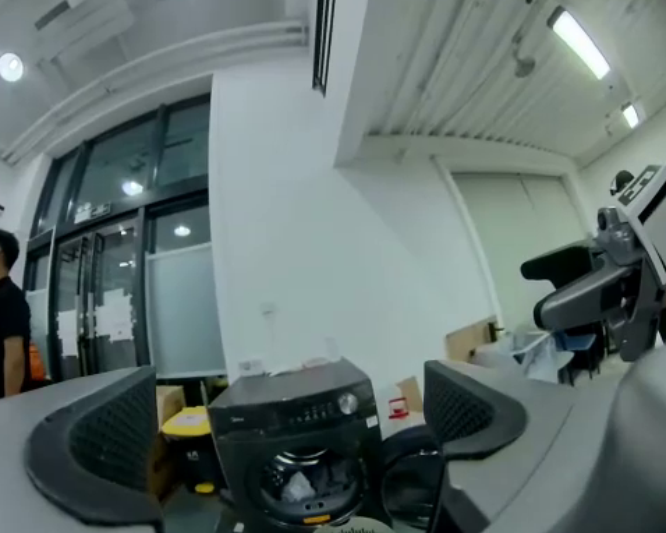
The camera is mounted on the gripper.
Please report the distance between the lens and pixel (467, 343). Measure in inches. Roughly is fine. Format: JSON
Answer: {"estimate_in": 65}
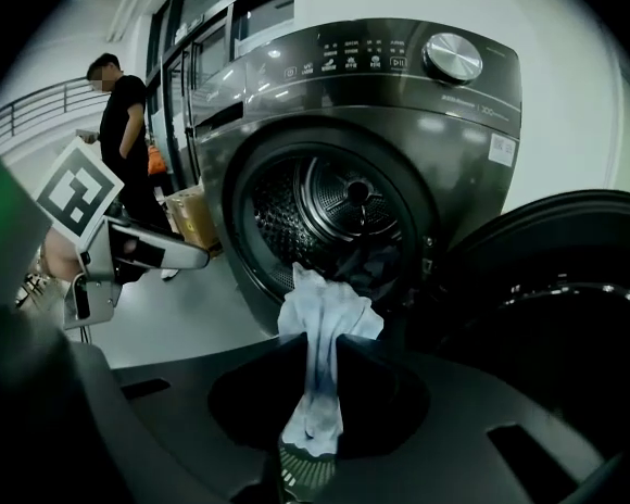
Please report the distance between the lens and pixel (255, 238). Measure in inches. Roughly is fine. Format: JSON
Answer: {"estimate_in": 17}
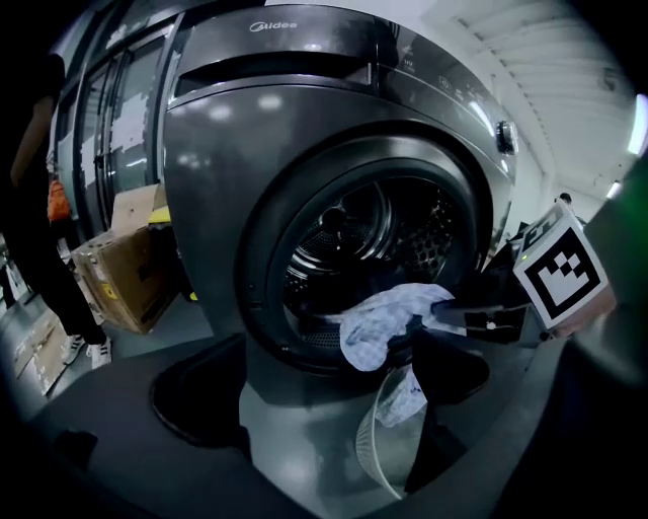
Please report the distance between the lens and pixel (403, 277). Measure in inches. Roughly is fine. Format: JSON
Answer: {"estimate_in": 18}
